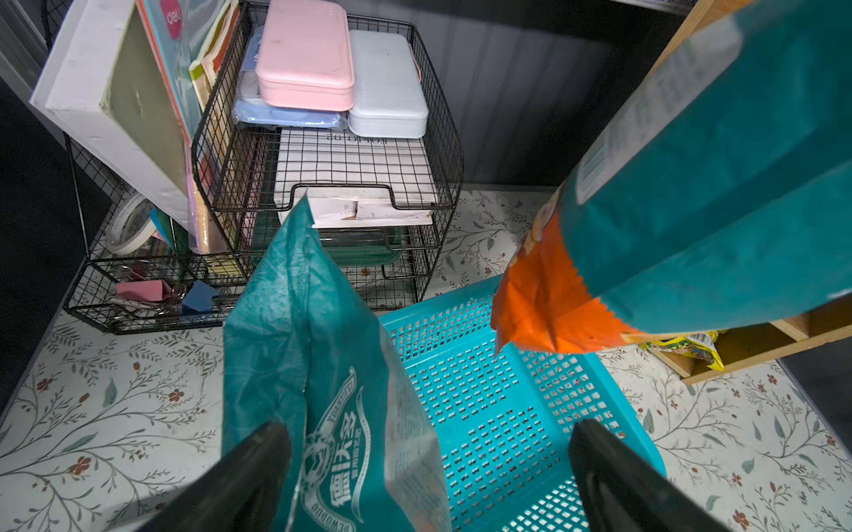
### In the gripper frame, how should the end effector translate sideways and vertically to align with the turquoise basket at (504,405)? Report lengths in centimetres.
10.9 cm right; 25.8 cm down

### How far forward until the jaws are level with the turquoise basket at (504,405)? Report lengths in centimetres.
22.3 cm

